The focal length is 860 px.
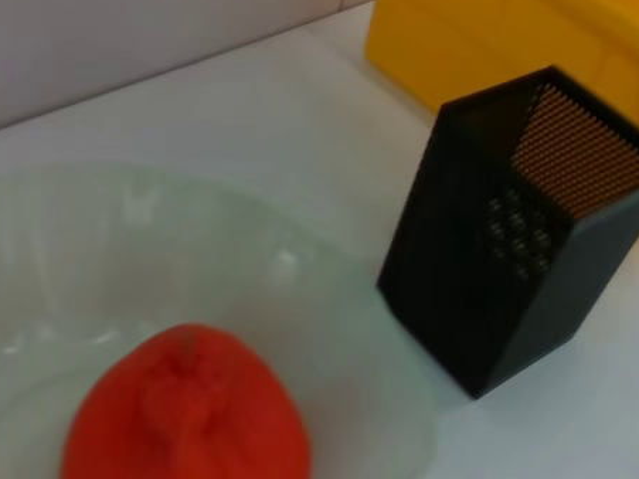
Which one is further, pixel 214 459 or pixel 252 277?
pixel 252 277

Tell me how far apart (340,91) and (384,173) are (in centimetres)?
7.3

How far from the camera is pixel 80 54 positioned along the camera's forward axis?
43.5cm

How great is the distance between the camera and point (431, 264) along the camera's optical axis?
14.26 inches

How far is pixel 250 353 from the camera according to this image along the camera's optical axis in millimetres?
307

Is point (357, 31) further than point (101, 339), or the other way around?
point (357, 31)

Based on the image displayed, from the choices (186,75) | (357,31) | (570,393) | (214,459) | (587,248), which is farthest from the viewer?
(357,31)

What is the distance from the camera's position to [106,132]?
44.0cm

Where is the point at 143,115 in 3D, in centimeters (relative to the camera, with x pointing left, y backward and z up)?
(9.2, -45.8, 6.5)

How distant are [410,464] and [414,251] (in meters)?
0.10

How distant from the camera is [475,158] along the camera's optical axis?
322 mm

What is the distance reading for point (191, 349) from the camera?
10.63 inches

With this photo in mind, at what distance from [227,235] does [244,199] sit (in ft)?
0.05

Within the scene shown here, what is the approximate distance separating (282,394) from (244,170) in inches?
6.74

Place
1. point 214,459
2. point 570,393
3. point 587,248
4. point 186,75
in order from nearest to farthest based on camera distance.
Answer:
point 214,459
point 587,248
point 570,393
point 186,75

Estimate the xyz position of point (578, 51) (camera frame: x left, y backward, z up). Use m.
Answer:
(-0.125, -0.417, 0.091)

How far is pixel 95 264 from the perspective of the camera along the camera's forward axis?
34.7 centimetres

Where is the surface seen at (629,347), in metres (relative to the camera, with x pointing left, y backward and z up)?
(-0.149, -0.414, -0.052)

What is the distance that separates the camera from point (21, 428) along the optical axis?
0.32 metres

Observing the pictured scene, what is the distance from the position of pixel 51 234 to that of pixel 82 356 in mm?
50

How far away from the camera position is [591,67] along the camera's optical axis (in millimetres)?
414

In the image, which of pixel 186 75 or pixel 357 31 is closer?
pixel 186 75

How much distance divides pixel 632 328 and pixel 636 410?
0.166 ft
